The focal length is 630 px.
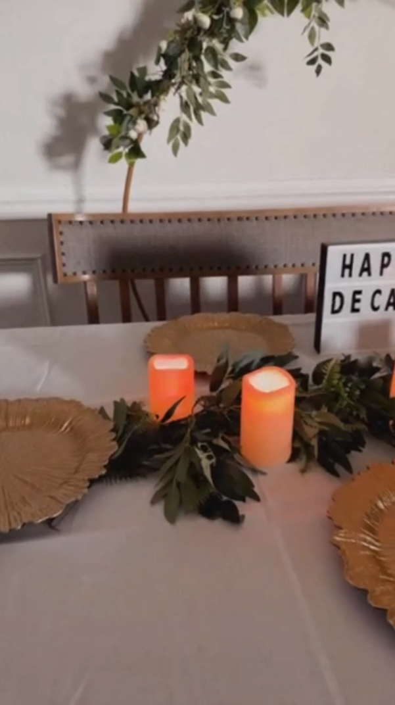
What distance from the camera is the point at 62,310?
174 centimetres

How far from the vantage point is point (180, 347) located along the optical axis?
103 cm

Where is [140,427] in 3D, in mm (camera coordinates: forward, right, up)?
(775, -69, -92)

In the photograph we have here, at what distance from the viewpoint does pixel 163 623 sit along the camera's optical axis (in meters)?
0.56

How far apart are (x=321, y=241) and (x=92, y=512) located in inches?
34.2

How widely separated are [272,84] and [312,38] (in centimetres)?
14

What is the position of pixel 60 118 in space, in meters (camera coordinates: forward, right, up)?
(1.51, -0.33, 0.56)

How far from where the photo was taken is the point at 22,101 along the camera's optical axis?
1.48 meters

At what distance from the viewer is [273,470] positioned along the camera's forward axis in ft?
2.48

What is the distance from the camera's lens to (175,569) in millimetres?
618

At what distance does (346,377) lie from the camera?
87 centimetres

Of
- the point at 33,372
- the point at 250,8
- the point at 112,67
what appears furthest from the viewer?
the point at 112,67

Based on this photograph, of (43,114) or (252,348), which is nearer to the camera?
(252,348)

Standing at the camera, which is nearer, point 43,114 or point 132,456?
point 132,456

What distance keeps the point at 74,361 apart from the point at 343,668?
64 cm

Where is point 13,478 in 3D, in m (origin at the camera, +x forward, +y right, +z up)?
(0.70, -0.20, -0.14)

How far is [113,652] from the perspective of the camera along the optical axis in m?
0.54

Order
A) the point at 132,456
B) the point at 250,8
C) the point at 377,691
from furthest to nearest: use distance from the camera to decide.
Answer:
the point at 250,8, the point at 132,456, the point at 377,691

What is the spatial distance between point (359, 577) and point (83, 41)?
131cm

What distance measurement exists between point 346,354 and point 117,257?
0.54 m

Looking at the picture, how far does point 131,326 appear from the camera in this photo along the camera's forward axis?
1.13 m

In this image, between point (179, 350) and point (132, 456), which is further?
point (179, 350)

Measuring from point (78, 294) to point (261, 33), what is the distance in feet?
2.58
